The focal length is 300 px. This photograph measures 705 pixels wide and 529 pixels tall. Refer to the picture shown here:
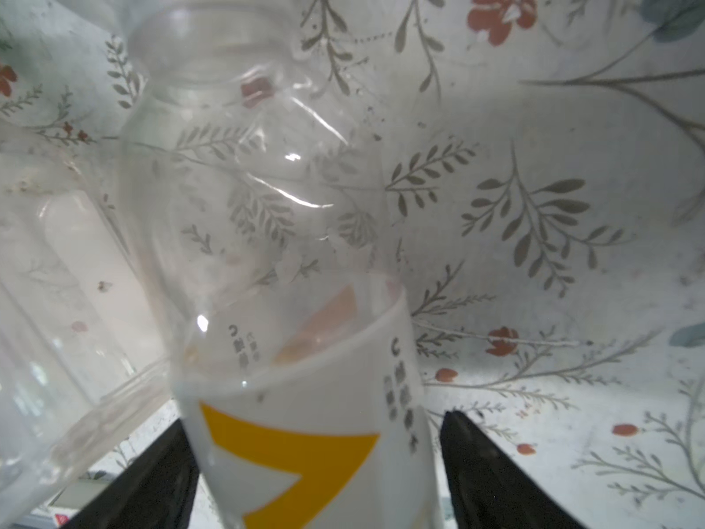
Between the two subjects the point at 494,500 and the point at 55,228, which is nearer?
the point at 494,500

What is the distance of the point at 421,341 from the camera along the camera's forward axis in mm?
123

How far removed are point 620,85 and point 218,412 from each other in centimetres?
13.9

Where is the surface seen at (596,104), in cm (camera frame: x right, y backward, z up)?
(7.4, -9.7, 4.6)

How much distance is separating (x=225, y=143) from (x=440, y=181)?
0.078 m

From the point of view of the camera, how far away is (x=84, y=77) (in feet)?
0.326

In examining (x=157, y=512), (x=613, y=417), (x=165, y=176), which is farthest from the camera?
(x=613, y=417)

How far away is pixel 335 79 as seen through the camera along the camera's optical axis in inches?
3.84

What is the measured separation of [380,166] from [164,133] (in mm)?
81

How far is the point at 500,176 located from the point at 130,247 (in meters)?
0.146

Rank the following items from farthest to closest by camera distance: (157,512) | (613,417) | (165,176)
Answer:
(613,417) → (165,176) → (157,512)

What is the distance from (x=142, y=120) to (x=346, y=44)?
0.258 feet

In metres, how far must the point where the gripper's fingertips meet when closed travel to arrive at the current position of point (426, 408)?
0.056

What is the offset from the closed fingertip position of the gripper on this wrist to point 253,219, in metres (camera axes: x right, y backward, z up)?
(-0.027, -0.013, 0.064)

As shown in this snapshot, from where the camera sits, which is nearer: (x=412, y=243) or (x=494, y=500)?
(x=494, y=500)

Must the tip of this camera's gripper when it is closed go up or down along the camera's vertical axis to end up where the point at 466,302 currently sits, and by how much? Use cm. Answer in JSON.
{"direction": "up", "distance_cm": 3.5}

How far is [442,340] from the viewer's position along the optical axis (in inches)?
4.84

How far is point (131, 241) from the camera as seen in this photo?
0.117 m

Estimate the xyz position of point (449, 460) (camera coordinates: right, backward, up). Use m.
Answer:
(0.030, -0.100, -0.059)

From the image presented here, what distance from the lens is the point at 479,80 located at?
96 mm

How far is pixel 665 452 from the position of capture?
0.132 metres

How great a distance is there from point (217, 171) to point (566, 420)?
0.166 metres

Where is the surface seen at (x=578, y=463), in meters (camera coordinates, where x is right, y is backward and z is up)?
(0.094, -0.136, -0.078)

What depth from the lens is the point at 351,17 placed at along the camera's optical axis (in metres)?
0.092

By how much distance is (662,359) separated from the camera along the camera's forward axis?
0.120 meters

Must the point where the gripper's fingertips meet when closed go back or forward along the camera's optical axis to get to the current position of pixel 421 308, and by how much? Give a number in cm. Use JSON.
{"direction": "forward", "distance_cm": 2.5}

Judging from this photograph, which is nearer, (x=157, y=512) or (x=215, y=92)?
(x=157, y=512)
